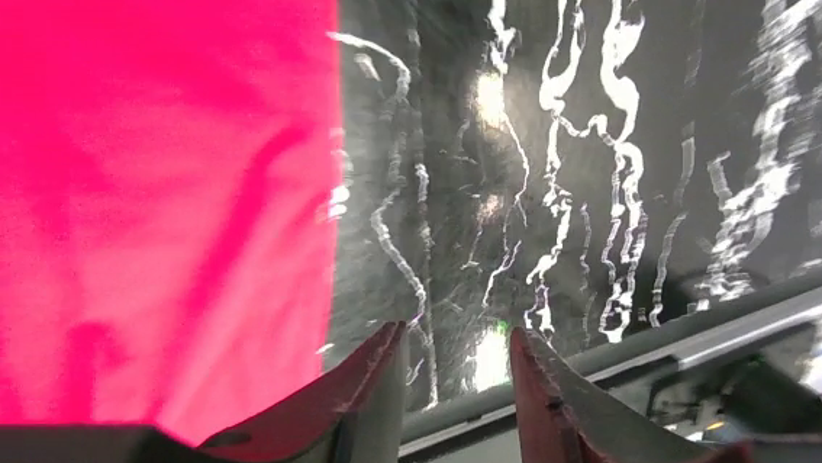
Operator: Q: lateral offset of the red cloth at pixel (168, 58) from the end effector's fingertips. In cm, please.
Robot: Left by 10.9 cm
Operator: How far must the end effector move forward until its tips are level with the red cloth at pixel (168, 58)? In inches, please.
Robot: 4.3 in
